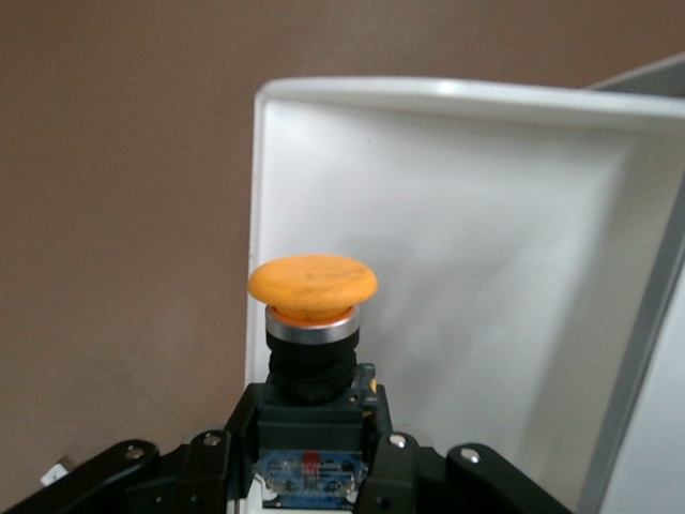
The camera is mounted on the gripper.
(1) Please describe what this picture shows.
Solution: A mushroom-shaped orange-yellow push button on a black base is positioned between black gripper parts, with a white container-like object and a plain brown surface behind it.
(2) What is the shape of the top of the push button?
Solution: A rounded mushroom cap
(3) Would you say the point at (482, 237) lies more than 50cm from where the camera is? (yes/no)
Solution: no
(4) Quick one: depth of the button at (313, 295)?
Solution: 12.4cm
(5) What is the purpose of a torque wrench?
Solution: A torque wrench is used to tighten fasteners to a specified torque.
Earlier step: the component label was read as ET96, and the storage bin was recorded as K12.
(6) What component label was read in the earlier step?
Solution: The component label was read as ET96.
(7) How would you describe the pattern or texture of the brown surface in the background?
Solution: The brown surface is plain, without any distinct pattern.
